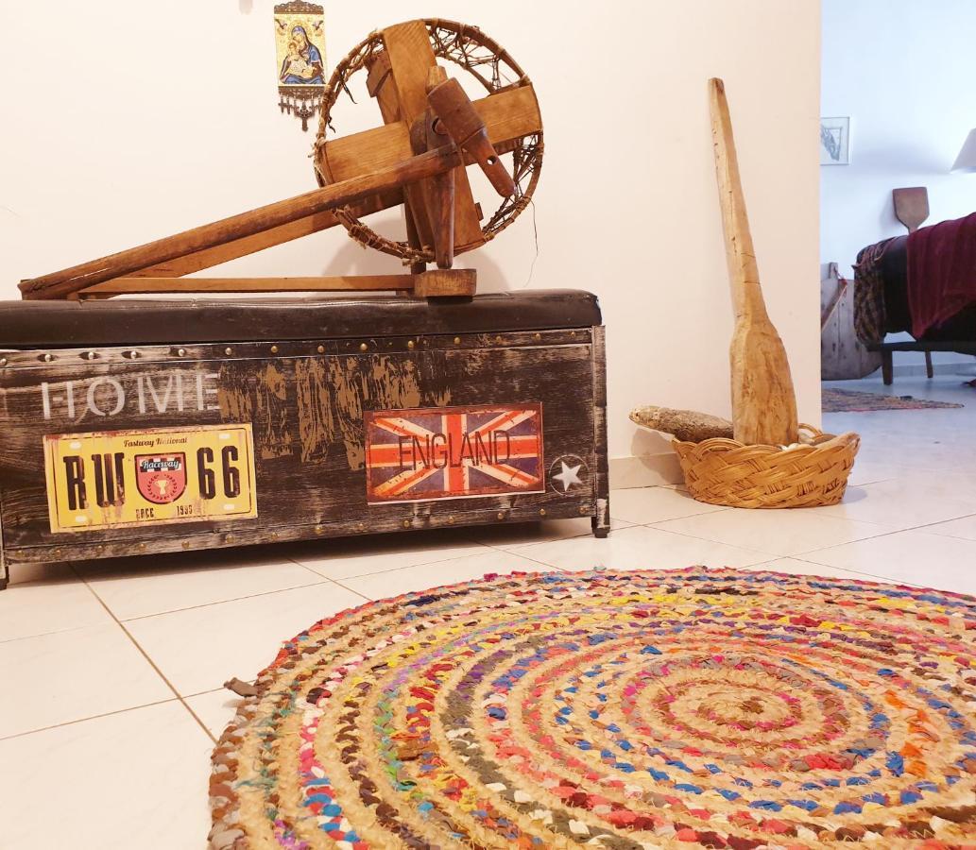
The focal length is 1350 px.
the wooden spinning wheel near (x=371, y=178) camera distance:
2.14 m.
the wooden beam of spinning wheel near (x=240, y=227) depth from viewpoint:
2.11 m.
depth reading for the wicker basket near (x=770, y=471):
2.49 m.
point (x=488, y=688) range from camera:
1.63 m.
